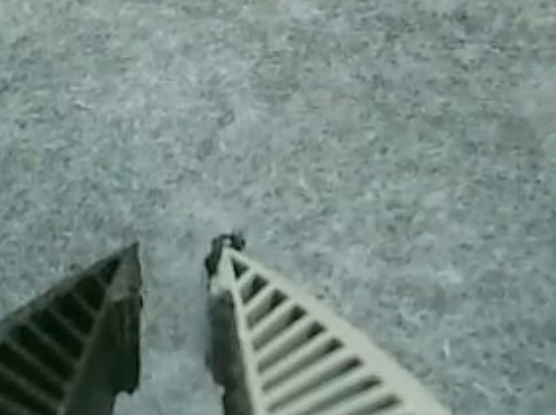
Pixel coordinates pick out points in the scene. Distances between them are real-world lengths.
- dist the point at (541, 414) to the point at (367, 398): 9 cm
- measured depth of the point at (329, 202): 20 cm
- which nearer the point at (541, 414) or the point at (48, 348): The point at (48, 348)
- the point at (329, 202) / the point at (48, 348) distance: 11 cm
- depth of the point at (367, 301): 19 cm
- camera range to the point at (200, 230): 20 cm
